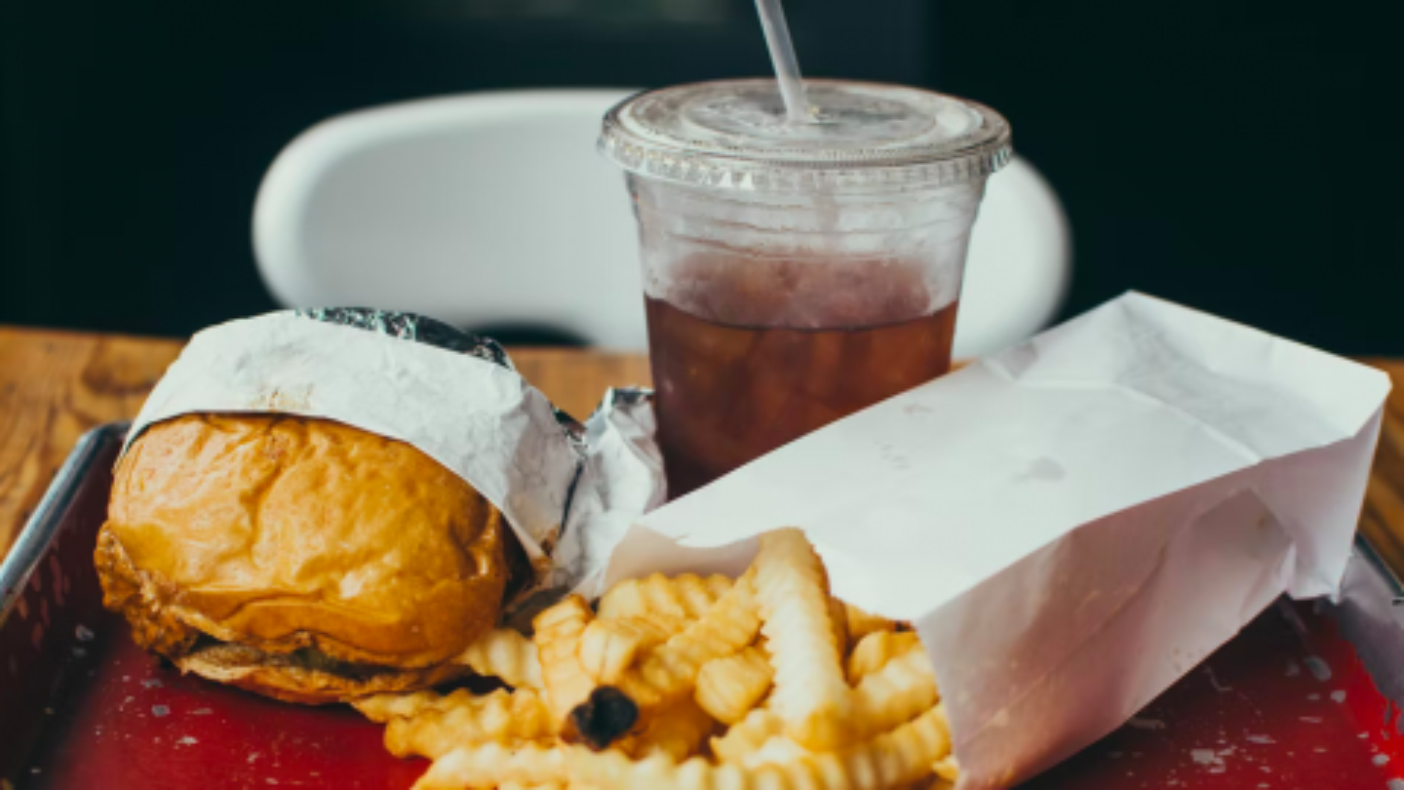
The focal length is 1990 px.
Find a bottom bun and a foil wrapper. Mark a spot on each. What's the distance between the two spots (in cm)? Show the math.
Bottom bun: at (305, 674), depth ≈ 45.1 cm
Foil wrapper: at (440, 419), depth ≈ 46.6 cm
Gap in the image plane ≈ 6.4 cm
Depth gap = 46.6 - 45.1 = 1.5 cm
Total distance = √(gap in the image plane² + depth gap²) = √(6.4² + 1.5²) = 6.6 cm
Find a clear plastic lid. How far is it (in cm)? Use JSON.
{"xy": [805, 150], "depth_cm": 49.4}
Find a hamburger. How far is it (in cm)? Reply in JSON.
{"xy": [299, 557], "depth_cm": 43.8}
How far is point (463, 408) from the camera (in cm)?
47.3
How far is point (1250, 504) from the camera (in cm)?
47.7
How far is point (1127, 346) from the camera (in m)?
0.527
